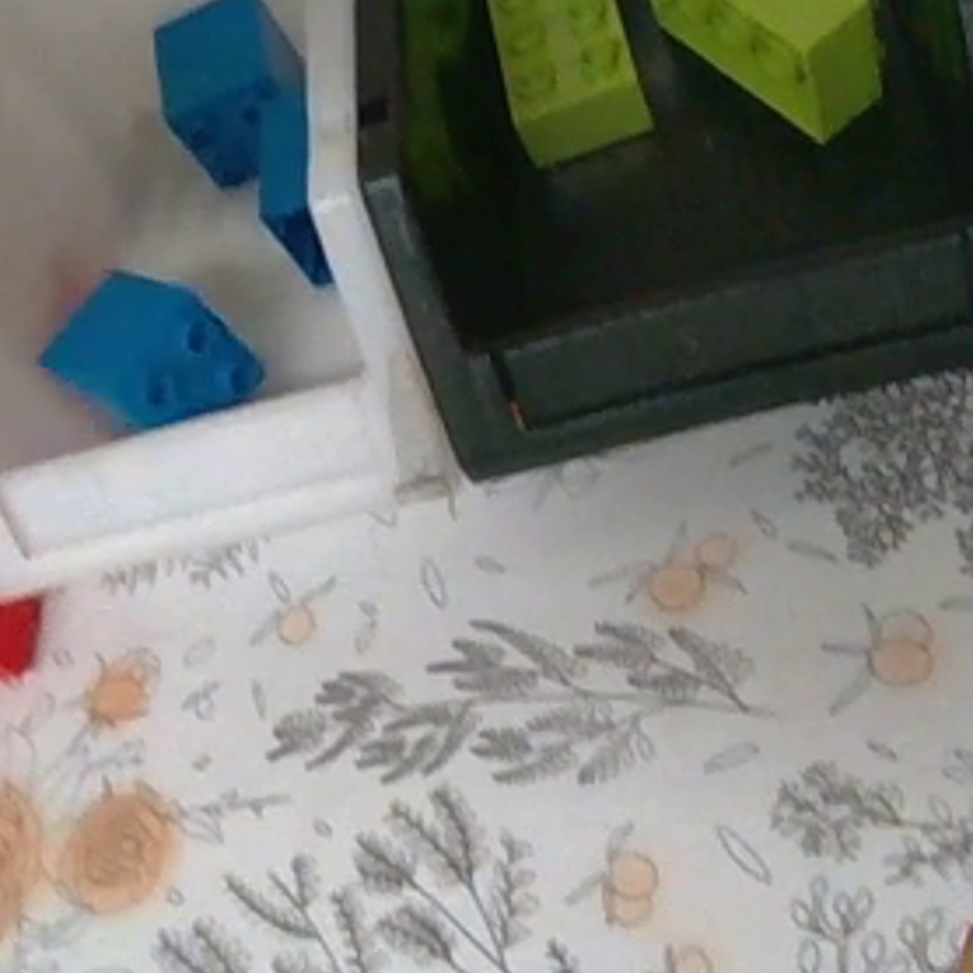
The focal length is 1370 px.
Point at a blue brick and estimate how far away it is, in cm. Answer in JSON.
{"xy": [281, 162], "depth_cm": 33.9}
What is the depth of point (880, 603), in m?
0.27
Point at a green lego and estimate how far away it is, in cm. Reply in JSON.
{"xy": [757, 5], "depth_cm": 30.4}
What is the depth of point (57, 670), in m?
0.34
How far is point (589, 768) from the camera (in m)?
0.28
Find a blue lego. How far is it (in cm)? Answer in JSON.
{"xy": [141, 348], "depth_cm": 33.6}
